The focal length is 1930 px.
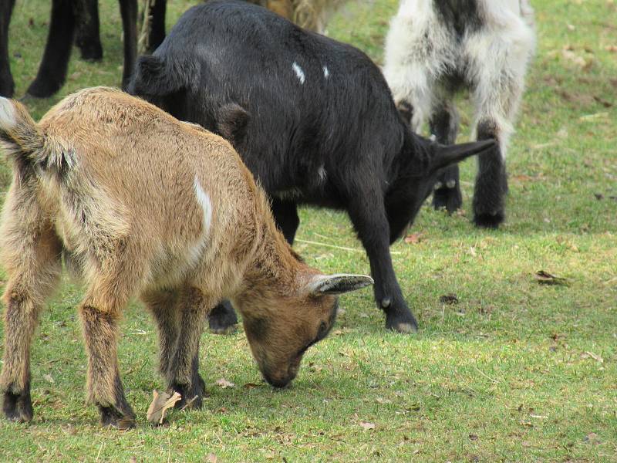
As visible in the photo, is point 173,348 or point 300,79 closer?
point 173,348

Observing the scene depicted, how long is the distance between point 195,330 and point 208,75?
253 centimetres

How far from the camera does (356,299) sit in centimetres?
1399

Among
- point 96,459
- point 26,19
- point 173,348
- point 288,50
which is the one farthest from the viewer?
point 26,19

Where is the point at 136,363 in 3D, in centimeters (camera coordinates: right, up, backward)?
(-96, -73, -1075)

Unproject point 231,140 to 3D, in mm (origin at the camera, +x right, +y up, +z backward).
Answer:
(-442, 527, -11125)

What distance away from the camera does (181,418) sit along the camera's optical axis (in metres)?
8.92

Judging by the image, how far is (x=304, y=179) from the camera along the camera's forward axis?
1219 cm

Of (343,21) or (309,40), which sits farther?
(343,21)

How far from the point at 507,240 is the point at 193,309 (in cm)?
820

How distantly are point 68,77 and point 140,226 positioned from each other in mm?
13271

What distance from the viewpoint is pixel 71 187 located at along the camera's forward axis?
793 cm

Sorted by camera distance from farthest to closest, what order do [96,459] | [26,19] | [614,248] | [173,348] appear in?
[26,19] → [614,248] → [173,348] → [96,459]

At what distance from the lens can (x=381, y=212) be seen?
1270 centimetres

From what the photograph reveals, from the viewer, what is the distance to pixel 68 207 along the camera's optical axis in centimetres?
793

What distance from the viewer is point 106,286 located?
7953mm

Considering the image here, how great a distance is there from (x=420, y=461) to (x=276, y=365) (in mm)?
1707

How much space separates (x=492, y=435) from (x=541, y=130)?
1457 centimetres

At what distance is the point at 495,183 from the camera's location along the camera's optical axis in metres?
17.4

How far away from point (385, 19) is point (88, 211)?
2071cm

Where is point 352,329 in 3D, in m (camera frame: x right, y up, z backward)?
(0.29, -0.64, -12.61)

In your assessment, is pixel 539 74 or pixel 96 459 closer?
pixel 96 459

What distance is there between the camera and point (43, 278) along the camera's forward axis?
8273 mm
